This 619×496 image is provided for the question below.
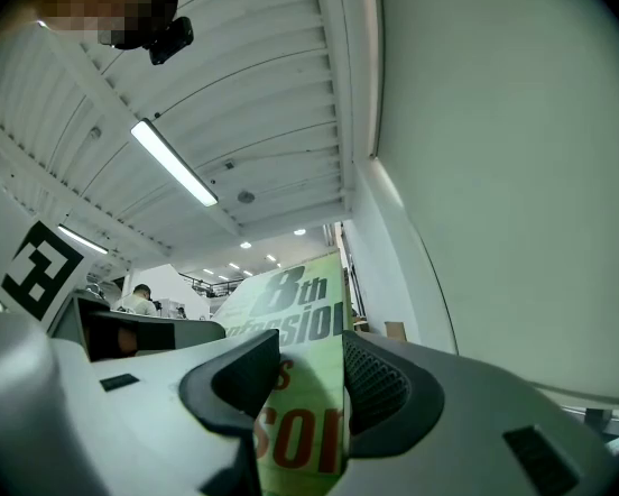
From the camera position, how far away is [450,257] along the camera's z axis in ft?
2.773

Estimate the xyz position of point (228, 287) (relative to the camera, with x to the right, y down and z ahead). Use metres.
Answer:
(-2.796, 1.376, 5.406)

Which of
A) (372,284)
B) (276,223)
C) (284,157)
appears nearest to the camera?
(284,157)

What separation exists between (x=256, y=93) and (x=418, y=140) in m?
1.357

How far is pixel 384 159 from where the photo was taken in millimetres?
1428

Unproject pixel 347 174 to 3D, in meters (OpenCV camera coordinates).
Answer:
(0.464, -0.907, 1.962)

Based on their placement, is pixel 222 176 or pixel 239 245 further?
pixel 239 245

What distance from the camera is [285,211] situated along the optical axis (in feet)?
8.997

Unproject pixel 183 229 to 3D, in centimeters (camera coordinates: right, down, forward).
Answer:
(-228.1, -33.3, 262.7)

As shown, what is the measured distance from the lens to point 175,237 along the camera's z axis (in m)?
2.793

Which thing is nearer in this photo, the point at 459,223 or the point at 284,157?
the point at 459,223

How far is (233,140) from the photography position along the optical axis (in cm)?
148.8

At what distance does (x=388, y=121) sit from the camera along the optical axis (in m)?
1.089

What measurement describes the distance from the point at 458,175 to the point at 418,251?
646 mm

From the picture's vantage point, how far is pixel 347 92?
1.087 metres

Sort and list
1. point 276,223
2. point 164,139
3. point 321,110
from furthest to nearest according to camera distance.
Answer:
point 276,223 > point 321,110 > point 164,139

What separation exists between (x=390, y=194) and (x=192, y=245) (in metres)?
3.500

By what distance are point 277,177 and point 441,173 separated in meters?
1.814

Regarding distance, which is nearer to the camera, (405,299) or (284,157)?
(405,299)

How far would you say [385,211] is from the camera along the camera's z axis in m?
1.337

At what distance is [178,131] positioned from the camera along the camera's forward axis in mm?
1215

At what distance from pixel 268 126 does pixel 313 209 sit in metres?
1.496

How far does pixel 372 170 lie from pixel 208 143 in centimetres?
171.7
